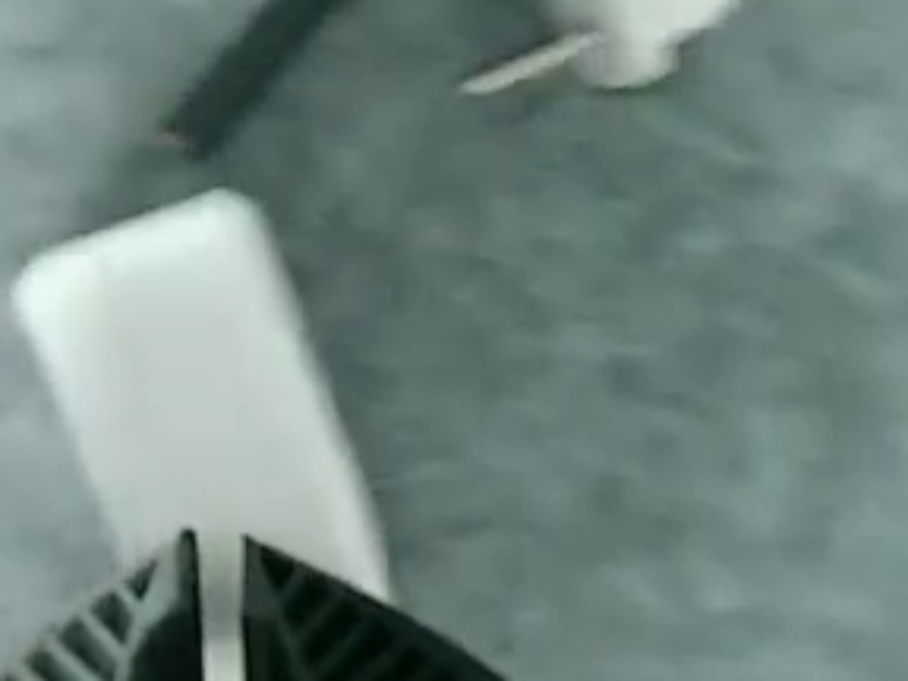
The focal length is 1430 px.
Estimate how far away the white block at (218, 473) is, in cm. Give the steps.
Real span ≈ 2.4 cm
Opposite edges: (106, 520), (339, 423)
Span in pixels = √((339 - 106)² + (520 - 423)²) = 252 px
Depth = focal length × real span / span in pixels = 1430 × 2.4 / 252 = 13.6 cm
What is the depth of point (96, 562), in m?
0.141
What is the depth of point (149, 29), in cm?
13.0
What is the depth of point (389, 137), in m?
0.132
